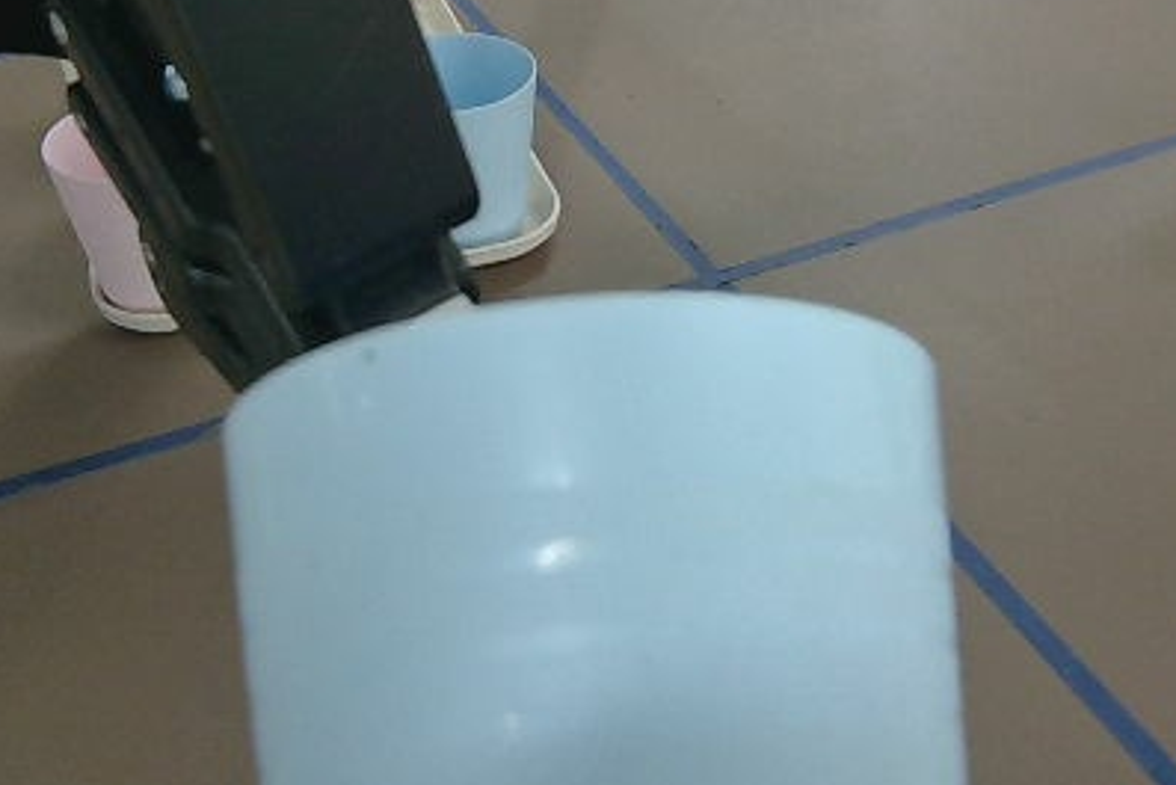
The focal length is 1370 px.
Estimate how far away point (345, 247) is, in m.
0.19
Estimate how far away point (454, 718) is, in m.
0.12
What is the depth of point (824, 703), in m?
0.12
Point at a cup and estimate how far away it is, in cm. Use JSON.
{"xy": [599, 629], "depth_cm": 12.0}
